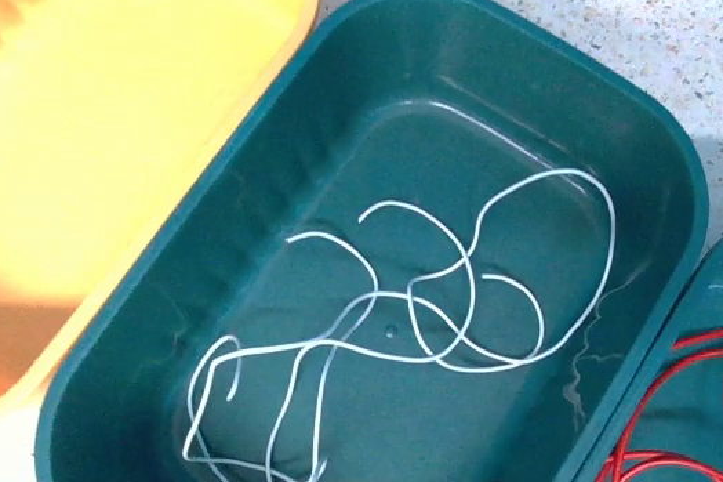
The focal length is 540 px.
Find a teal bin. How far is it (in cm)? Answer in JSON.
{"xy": [153, 334], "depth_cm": 21.1}
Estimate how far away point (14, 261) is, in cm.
24.8
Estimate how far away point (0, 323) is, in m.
0.243
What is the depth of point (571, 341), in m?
0.241
